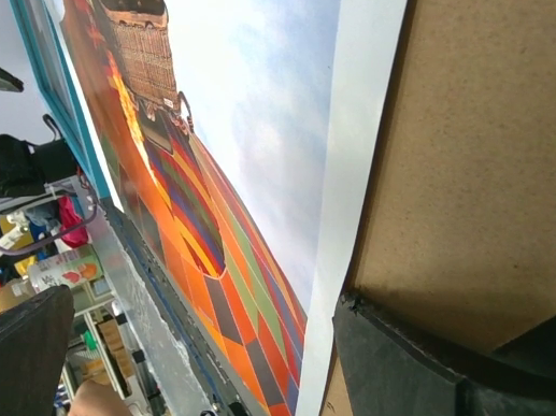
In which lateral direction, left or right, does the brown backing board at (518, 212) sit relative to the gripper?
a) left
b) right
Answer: b
